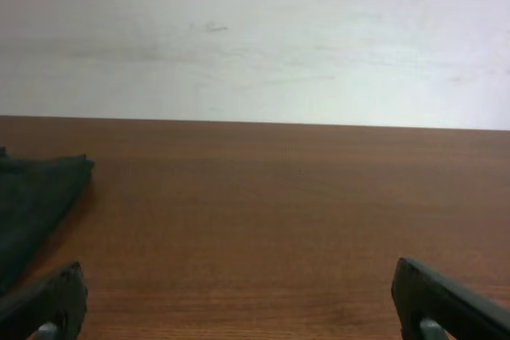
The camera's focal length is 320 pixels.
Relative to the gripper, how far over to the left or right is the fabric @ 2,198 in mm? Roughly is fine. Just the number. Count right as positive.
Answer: -257
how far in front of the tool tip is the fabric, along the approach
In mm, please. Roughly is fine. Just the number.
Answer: 215
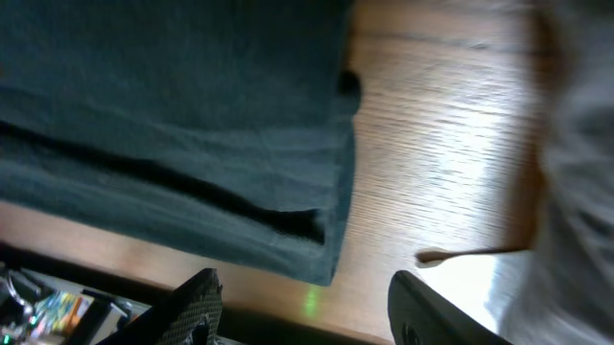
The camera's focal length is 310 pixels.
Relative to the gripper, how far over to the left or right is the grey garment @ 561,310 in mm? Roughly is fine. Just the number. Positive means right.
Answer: 80
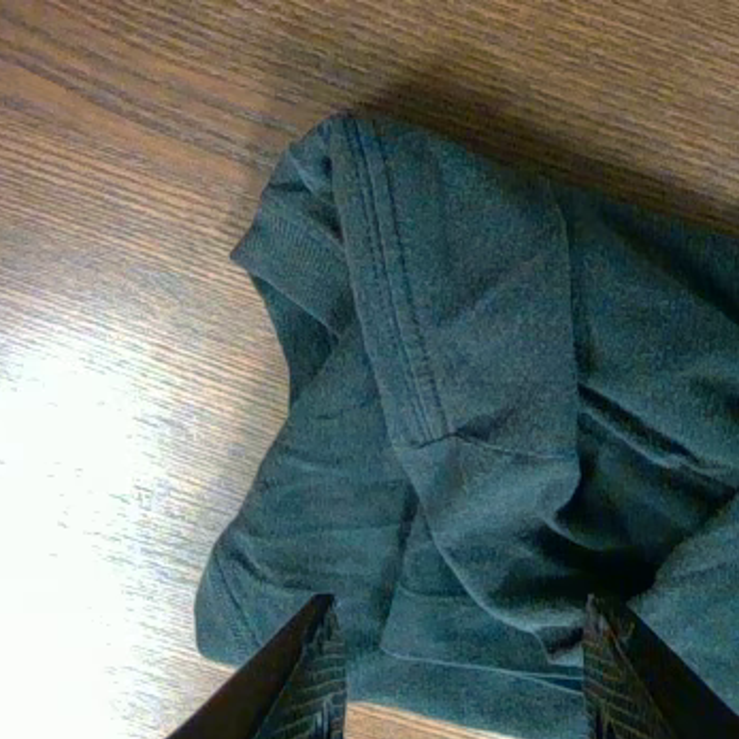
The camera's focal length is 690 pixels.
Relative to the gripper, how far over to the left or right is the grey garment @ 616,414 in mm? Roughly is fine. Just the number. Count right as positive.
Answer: 38
